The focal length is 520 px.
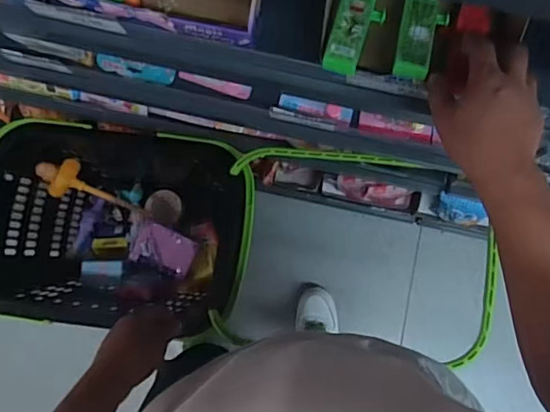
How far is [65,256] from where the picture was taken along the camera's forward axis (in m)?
1.265

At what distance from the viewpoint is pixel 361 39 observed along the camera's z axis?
499 mm

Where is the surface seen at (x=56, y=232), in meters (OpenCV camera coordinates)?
(-0.487, 0.056, 1.240)

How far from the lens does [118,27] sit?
55.3cm

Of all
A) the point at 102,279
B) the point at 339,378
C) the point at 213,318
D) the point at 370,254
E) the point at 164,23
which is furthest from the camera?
the point at 370,254

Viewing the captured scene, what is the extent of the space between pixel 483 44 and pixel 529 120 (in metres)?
0.089

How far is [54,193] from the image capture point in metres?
1.181

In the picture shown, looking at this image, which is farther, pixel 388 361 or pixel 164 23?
pixel 164 23

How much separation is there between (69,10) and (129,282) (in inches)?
29.02

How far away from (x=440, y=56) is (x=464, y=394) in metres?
0.341

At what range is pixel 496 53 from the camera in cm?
46.0

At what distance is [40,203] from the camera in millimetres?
1186

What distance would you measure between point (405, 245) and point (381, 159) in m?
0.491

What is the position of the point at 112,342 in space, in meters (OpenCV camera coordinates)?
(-0.168, 0.143, 0.584)

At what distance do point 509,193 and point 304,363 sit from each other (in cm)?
21.2

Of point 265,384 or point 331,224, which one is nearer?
point 265,384

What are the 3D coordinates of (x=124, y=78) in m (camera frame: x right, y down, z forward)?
(-0.226, -0.196, 0.813)

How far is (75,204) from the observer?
4.241 feet

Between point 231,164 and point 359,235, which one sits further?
point 359,235

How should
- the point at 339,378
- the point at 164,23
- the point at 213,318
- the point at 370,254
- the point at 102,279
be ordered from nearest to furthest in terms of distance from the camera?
1. the point at 339,378
2. the point at 164,23
3. the point at 213,318
4. the point at 102,279
5. the point at 370,254

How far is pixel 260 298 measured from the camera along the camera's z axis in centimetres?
139.1

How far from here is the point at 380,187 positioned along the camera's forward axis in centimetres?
110.9

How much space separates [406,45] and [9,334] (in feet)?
4.397
